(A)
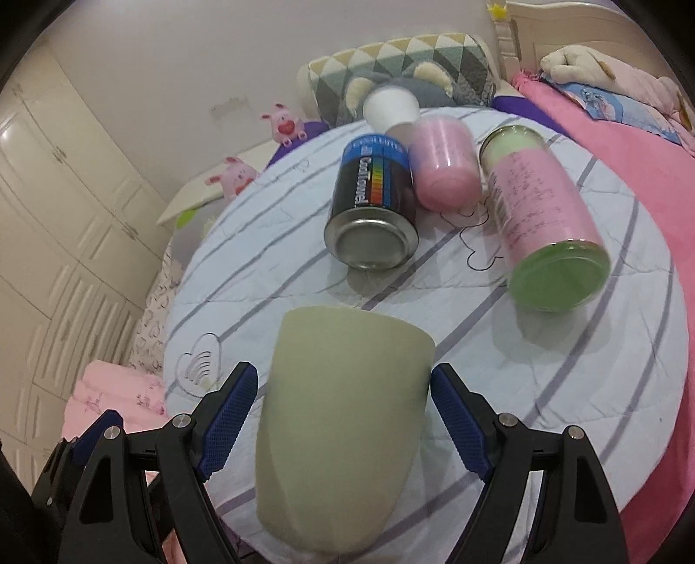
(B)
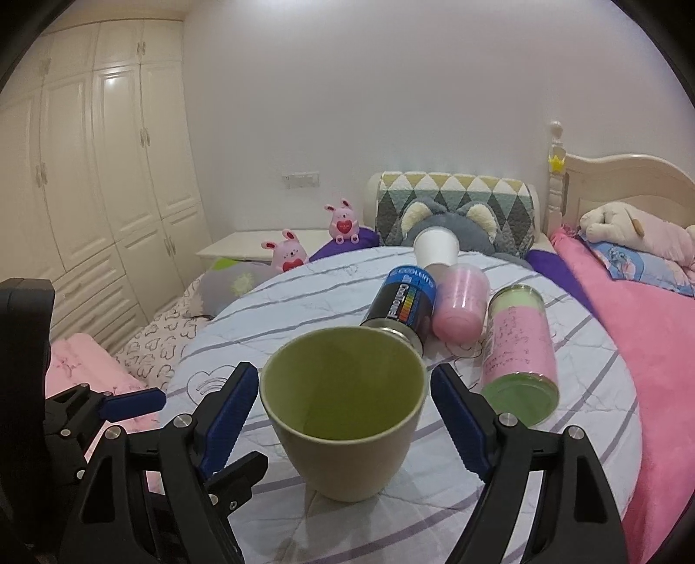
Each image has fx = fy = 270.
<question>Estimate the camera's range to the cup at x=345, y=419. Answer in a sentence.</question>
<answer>The cup at x=345, y=419 lies at roughly 6.4 in from the camera.</answer>
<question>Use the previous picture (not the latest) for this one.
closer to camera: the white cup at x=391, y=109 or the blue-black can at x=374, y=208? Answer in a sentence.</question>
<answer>Of the blue-black can at x=374, y=208 and the white cup at x=391, y=109, the one nearer the lens is the blue-black can.</answer>
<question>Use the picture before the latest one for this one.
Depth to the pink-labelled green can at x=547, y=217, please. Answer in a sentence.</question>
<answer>The depth of the pink-labelled green can at x=547, y=217 is 3.8 in.</answer>
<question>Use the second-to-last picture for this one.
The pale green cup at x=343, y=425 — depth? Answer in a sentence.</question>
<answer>The pale green cup at x=343, y=425 sits 3.4 in from the camera.</answer>
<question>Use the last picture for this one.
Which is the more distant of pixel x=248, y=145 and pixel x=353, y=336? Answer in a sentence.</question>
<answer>Comparing pixel x=248, y=145 with pixel x=353, y=336, the object at greater depth is pixel x=248, y=145.</answer>
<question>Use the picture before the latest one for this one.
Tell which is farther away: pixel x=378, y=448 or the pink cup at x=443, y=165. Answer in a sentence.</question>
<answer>From the camera's viewpoint, the farther of pixel x=378, y=448 and the pink cup at x=443, y=165 is the pink cup at x=443, y=165.</answer>
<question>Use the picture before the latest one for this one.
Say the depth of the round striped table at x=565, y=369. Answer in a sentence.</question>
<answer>The picture puts the round striped table at x=565, y=369 at a depth of 4.3 in.</answer>
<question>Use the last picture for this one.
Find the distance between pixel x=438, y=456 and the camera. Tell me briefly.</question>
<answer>In camera coordinates, pixel x=438, y=456 has a depth of 6.2 in.</answer>
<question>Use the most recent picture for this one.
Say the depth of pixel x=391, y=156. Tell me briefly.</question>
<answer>Along the camera's viewing axis, pixel x=391, y=156 is 42.8 in out.</answer>
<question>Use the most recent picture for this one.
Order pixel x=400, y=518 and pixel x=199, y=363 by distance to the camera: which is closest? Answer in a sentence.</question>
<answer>Between pixel x=400, y=518 and pixel x=199, y=363, the one more in the foreground is pixel x=400, y=518.</answer>
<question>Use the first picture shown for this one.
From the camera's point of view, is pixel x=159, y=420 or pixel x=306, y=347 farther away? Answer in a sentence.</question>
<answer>Between pixel x=159, y=420 and pixel x=306, y=347, the one that lies farther from the camera is pixel x=159, y=420.</answer>
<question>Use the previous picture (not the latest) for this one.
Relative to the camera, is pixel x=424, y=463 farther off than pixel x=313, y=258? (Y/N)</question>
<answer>N</answer>
